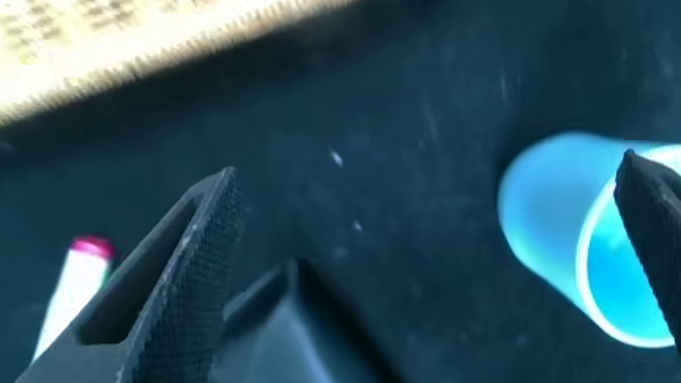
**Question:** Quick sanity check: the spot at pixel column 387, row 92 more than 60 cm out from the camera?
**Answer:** No

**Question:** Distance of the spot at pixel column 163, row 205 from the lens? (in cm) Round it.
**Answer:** About 25 cm

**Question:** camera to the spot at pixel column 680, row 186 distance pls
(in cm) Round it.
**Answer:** About 10 cm

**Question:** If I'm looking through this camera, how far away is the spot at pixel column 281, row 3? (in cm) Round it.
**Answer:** About 18 cm

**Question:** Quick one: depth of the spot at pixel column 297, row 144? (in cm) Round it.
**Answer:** About 25 cm

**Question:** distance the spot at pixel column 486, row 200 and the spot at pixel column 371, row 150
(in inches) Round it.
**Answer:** About 3 in

